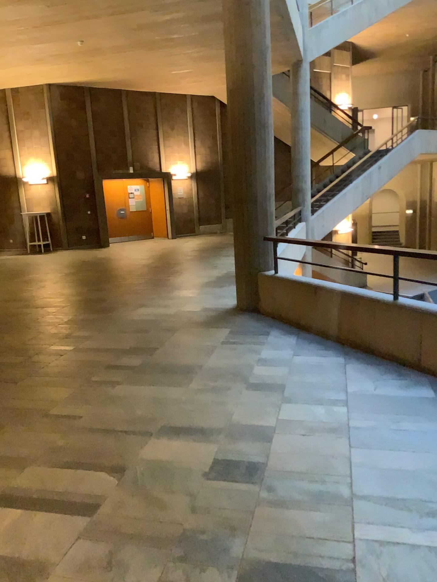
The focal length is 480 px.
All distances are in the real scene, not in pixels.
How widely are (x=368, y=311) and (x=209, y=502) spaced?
2.57 m

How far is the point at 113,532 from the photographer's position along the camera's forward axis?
2.21 m

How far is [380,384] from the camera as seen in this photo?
145 inches

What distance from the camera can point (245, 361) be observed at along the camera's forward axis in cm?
431

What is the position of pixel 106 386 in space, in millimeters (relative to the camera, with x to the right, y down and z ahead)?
(-891, 822, 3895)

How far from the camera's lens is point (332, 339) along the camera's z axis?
4.80 meters

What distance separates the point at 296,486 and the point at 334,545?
1.46 ft

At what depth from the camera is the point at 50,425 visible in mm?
3305

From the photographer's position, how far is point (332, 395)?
11.5ft

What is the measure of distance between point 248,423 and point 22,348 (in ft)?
9.29

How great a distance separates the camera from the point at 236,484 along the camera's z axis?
2523 millimetres

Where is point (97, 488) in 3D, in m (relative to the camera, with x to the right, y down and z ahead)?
(-0.63, 1.07, 2.54)

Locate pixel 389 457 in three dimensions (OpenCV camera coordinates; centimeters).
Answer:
(96, 96, 269)

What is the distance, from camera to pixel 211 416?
330 centimetres

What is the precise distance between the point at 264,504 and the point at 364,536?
0.48 meters

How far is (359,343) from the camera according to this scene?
4.47 meters

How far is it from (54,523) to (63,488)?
276 millimetres
